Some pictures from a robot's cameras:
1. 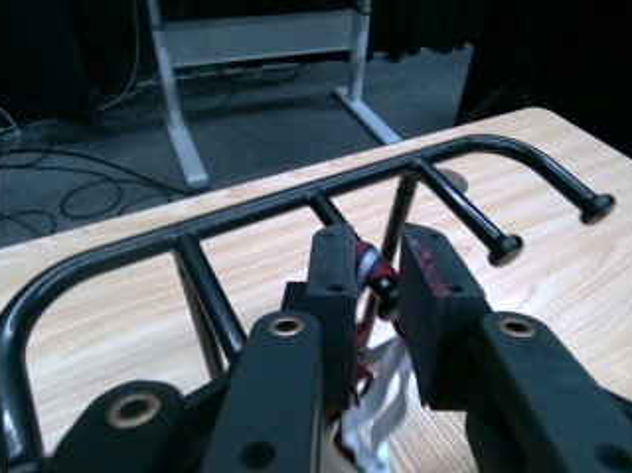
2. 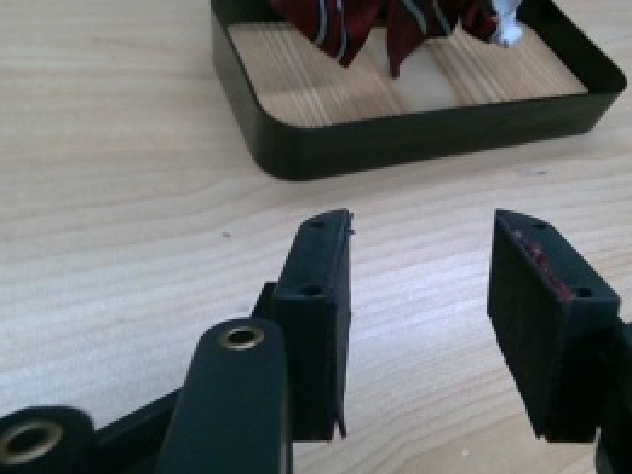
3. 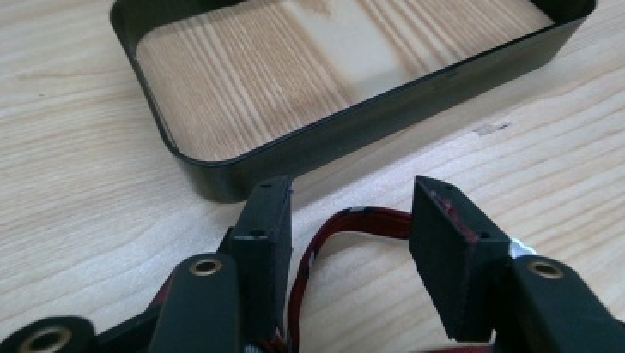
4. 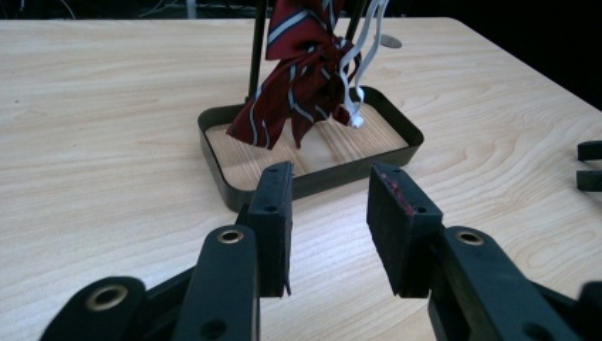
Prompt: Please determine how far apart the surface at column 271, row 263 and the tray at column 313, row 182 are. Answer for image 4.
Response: 0.17 m

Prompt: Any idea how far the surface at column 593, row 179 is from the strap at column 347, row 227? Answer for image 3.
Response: 0.11 m

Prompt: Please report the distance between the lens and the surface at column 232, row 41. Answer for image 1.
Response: 1.51 m

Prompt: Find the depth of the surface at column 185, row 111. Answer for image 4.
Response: 0.31 m

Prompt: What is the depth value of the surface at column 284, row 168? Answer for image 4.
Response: 0.10 m

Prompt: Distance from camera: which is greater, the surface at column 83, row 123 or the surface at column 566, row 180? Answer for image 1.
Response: the surface at column 83, row 123

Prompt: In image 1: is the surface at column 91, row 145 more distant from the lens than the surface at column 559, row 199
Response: yes

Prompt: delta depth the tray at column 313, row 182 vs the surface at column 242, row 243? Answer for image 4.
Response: 0.18 m

